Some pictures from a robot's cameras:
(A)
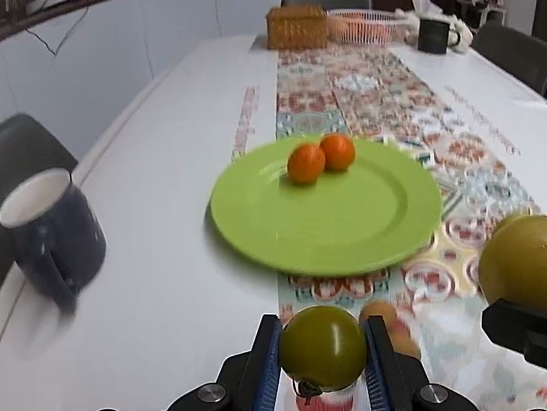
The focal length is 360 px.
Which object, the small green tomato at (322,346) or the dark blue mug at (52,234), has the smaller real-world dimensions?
The small green tomato
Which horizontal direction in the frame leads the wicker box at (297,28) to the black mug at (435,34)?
Right
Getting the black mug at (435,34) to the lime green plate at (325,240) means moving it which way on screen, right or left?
Left
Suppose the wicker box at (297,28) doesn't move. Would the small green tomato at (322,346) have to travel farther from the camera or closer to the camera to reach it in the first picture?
Farther
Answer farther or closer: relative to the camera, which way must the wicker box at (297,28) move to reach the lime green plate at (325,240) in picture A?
Closer
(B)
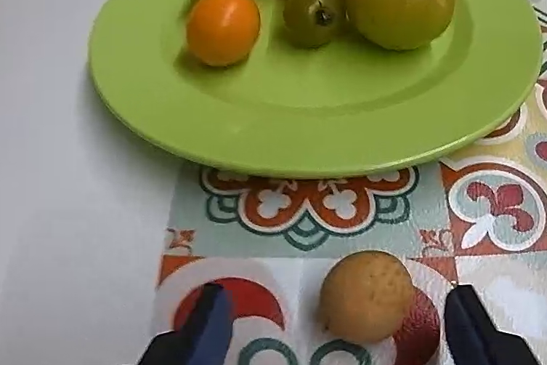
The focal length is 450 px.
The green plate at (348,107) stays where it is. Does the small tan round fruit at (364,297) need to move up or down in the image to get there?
Up
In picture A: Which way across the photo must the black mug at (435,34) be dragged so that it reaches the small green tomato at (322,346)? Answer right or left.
Left
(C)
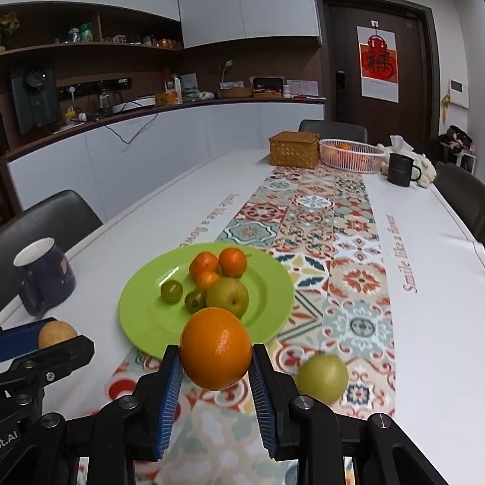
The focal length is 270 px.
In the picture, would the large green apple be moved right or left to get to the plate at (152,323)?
Left
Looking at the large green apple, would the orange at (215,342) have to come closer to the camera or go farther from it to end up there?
Farther
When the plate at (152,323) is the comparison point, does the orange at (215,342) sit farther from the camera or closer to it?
Closer
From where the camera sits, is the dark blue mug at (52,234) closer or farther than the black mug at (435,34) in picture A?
Closer
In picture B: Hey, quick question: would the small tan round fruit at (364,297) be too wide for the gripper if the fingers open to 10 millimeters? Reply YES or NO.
YES
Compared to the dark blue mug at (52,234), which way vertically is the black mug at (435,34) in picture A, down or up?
Up
